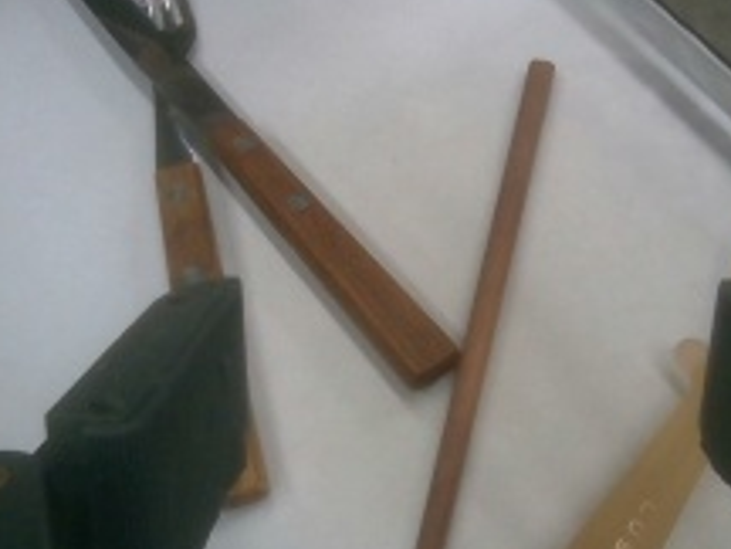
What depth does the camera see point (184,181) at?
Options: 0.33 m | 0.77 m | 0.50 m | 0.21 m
0.21 m
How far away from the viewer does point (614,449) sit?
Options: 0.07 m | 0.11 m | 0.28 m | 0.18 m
0.18 m
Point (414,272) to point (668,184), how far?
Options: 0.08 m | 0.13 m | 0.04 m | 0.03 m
0.08 m
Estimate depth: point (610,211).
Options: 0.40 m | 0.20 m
0.20 m
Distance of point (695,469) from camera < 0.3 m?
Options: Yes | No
Yes
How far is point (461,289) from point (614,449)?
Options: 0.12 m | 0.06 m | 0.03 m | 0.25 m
0.06 m
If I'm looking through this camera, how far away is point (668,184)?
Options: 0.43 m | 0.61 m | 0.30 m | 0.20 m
0.20 m
